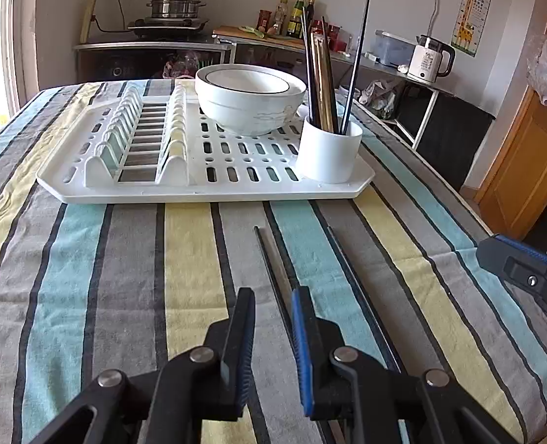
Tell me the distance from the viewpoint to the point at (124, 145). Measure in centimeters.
32.9 cm

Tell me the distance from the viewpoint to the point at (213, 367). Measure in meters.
0.076 m

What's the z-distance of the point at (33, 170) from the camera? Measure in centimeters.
27.5 cm

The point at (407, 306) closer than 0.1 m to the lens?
No

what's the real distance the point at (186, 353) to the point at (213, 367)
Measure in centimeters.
0.9 cm

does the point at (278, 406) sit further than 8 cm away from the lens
Yes

